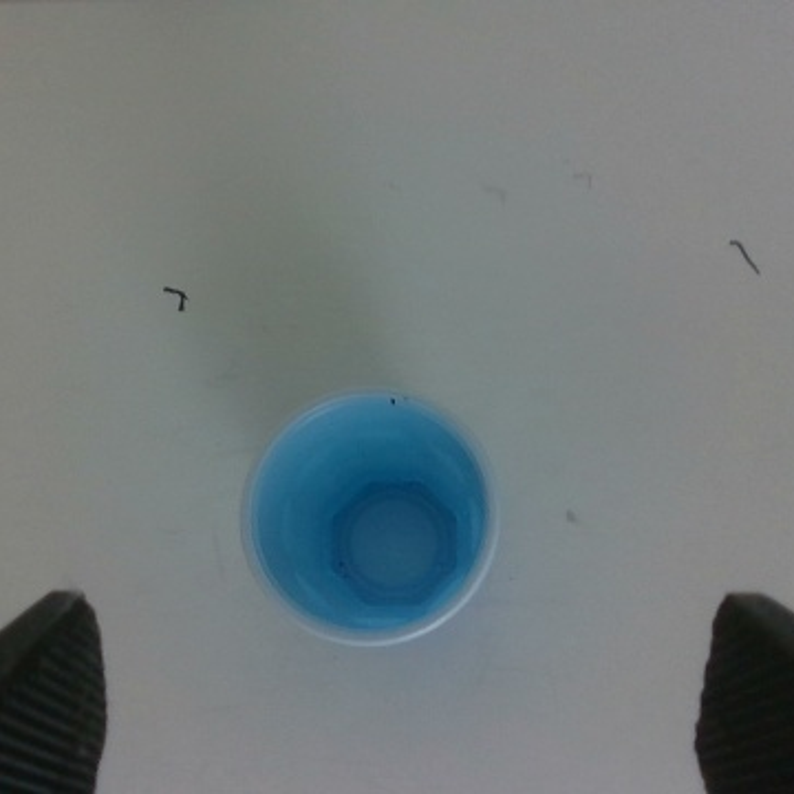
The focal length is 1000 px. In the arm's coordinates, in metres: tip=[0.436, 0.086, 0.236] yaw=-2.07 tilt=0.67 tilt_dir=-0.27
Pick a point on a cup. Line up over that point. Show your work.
Cup: pixel (367, 499)
Spot straight below the gripper: (492, 690)
Offset right in the image ≈ -0.042 m
Offset up in the image ≈ 0.065 m
Image right, in the arm's axes = (cos(yaw), sin(yaw)) = (cos(-2.07), sin(-2.07)) = (-0.479, -0.878)
Image up, in the arm's axes = (-sin(yaw), cos(yaw)) = (0.878, -0.479)
Move = offset right × image right + offset up × image up = -0.042 × (-0.479, -0.878) + 0.065 × (0.878, -0.479) = (0.077, 0.006) m
Goal = tip + move = (0.436, 0.086) + (0.077, 0.006) = (0.513, 0.092) m
Length of the move = √(0.077² + 0.006²) = 0.077 m
Lined up before moving (within 0.02 m)? 0.077 ≥ 0.02, so no
